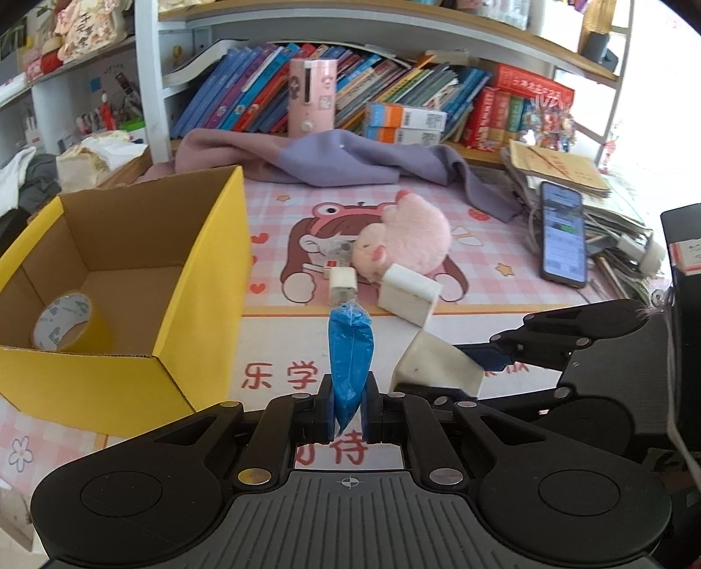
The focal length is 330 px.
If they were matching objects, which would take up fewer pixels in this wrist-camera shot, the bigger white adapter seen at <410, 296> or the blue packet seen at <349, 350>?
Answer:
the bigger white adapter
If the worktop seen at <281, 337> were nudged slightly leftward in the image, would it get farther sideways from the bigger white adapter seen at <410, 296>?
Answer:
yes
If the image were mirrored left to right before planning, on which side, right or left, would the yellow box seen at <210, 280> appear?
Answer:
right
In the camera image, which one lacks the other on its right side: the phone seen at <564, 234> or the worktop seen at <281, 337>?
Answer:
the phone
If you had to point to where the yellow box seen at <210, 280> is, would you point left or right of centre?
Answer:
left
Would the phone seen at <564, 234> have to shift left in the image to move horizontally toward the blue packet seen at <349, 350>?
Answer:
yes
